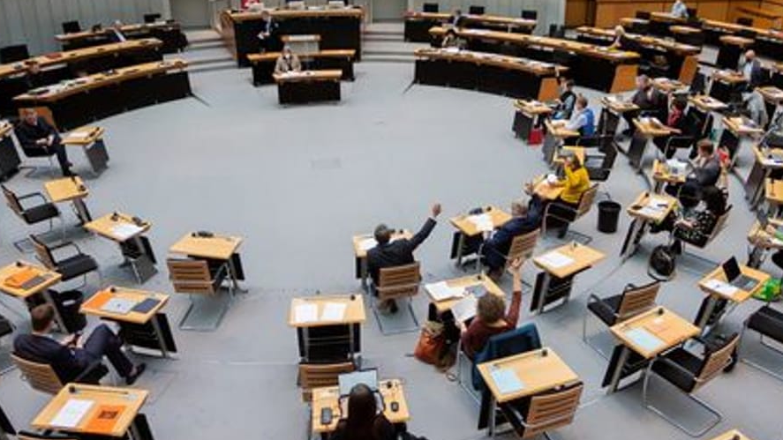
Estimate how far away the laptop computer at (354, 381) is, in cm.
536.7
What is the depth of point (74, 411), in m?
5.129
